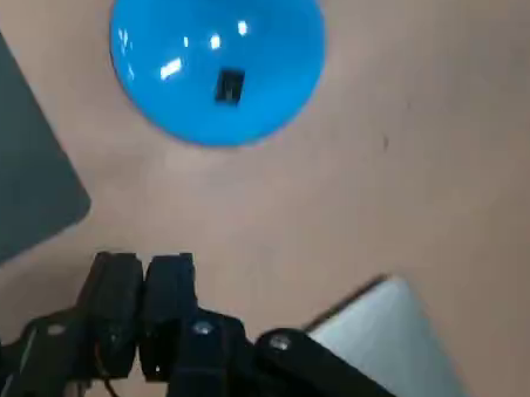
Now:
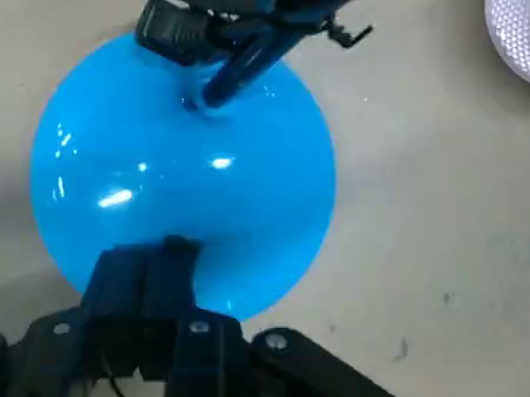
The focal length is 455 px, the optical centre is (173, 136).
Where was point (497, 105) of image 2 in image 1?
out of view
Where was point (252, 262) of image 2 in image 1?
[276, 93]
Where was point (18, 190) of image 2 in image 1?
[104, 65]
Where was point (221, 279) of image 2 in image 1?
[256, 106]
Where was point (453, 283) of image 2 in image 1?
[413, 95]
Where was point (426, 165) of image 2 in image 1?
[386, 15]
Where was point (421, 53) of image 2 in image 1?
out of view
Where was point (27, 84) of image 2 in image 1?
out of view
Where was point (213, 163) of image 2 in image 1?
[239, 28]
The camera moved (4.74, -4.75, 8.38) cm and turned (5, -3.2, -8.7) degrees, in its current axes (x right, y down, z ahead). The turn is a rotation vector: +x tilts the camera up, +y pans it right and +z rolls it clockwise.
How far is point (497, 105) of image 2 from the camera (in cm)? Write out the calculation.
In image 1: out of view, so can't triangulate
Depth ≈ 23.6 cm
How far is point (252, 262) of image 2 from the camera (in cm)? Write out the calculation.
In image 1: (276, 93)
Lens distortion: small
With the camera's turn undone = (276, 93) rotated by (-5, 3.2, 8.7) degrees = (305, 151)
Shift in y = 151 - 262 = -111 px
Pixels from centre = 151 - 136 = 15 px
Depth = (focal length * move down - pixels from centre * move ahead) / shift = (455 * (-4.75) - 15 * 8.38) / (-111) = (-2161.25 - 125.7) / (-111) = -2286.95 / (-111) = 20.6 cm
